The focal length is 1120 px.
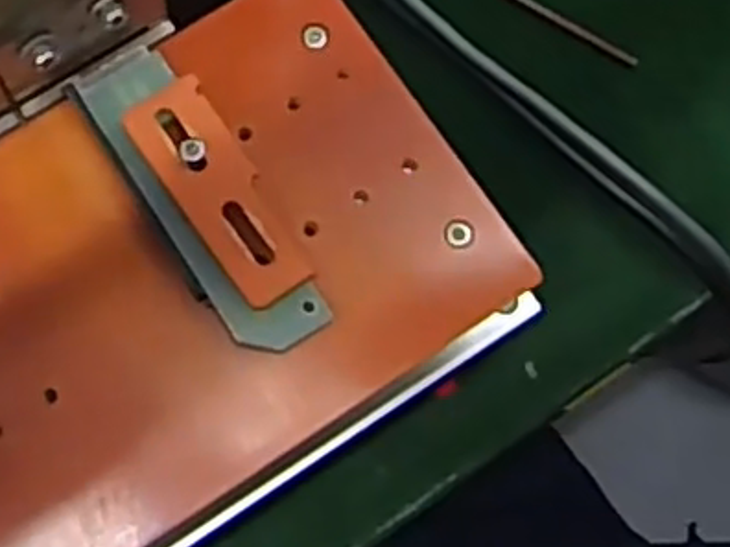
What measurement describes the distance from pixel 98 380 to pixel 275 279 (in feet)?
0.218

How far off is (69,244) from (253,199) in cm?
6.2

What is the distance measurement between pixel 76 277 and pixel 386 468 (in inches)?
6.50

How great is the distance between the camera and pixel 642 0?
1.698ft

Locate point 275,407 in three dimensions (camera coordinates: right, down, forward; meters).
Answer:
(-0.029, 0.043, 0.360)

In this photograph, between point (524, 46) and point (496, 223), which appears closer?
point (496, 223)

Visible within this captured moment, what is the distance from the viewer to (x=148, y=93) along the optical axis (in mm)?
364

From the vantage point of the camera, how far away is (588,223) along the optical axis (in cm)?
48.7

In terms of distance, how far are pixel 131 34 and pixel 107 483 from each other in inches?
5.95

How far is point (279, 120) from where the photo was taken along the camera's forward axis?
378 millimetres

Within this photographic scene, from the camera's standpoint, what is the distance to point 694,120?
0.515 meters

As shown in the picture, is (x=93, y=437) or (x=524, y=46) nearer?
(x=93, y=437)

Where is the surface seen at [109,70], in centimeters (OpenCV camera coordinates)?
(-8.5, -6.8, 36.8)

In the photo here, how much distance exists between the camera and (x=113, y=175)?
0.361 meters

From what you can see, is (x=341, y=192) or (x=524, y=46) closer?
(x=341, y=192)

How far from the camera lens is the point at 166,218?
1.172ft

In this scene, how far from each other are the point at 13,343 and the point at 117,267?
0.041 m

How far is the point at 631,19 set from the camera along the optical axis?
1.695 feet

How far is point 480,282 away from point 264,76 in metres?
0.101

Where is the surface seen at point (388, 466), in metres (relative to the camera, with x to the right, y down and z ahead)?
(0.009, 0.079, 0.461)

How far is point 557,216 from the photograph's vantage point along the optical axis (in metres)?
0.488
